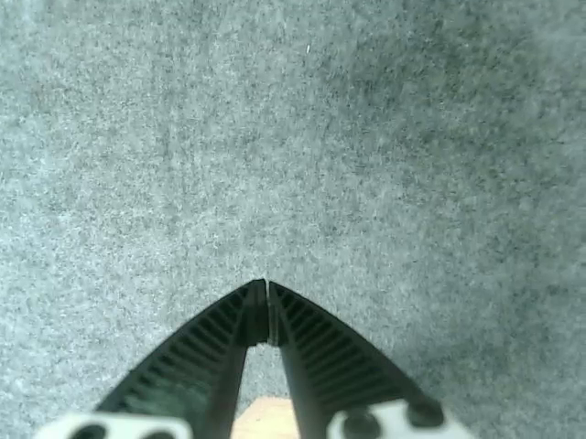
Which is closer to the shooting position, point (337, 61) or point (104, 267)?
point (337, 61)

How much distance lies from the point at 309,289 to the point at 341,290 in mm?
17

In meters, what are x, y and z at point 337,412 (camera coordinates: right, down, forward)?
(0.009, 0.037, 0.079)

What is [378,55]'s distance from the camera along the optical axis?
189 mm

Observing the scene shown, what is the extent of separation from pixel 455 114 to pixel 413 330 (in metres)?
0.11

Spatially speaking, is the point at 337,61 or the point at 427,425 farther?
the point at 337,61

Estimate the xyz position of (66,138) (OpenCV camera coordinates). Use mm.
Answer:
(-110, -40, 204)

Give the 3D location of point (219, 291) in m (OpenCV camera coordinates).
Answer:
(-0.039, 0.038, 0.222)

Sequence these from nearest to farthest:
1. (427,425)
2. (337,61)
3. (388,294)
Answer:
1. (427,425)
2. (337,61)
3. (388,294)

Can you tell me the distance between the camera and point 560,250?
211 millimetres

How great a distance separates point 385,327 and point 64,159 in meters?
0.19

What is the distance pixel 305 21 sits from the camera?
0.19 m

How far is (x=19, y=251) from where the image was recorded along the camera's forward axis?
220 mm

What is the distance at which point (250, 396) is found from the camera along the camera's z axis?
9.21 inches

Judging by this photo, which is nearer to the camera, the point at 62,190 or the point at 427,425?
the point at 427,425

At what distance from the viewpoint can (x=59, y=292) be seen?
0.742 feet

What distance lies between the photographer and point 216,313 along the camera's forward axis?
0.11 m

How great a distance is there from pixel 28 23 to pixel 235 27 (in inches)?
3.78

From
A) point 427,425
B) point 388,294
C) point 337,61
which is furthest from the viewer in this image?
point 388,294

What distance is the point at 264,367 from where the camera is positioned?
230mm

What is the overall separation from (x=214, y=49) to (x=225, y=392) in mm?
154

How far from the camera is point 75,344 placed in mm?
235

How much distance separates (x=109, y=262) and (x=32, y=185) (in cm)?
5.4
